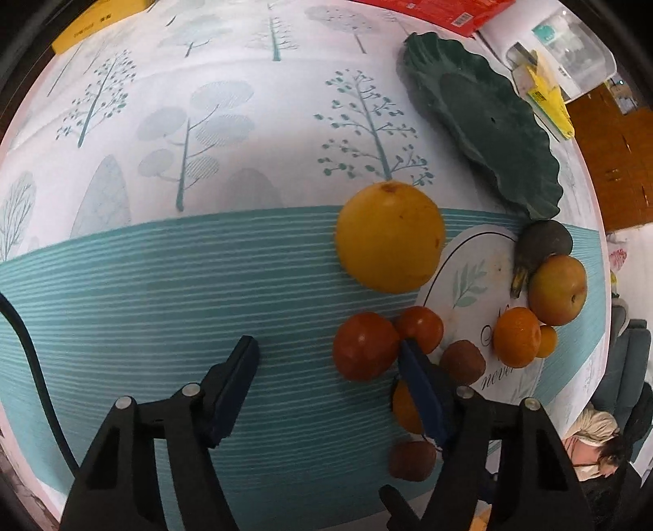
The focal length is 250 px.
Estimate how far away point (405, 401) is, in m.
0.114
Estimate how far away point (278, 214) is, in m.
0.131
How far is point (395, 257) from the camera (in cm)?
9.8
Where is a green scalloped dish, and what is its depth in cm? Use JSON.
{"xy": [495, 128], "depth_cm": 18.6}
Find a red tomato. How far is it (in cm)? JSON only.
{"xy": [366, 342], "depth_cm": 10.8}
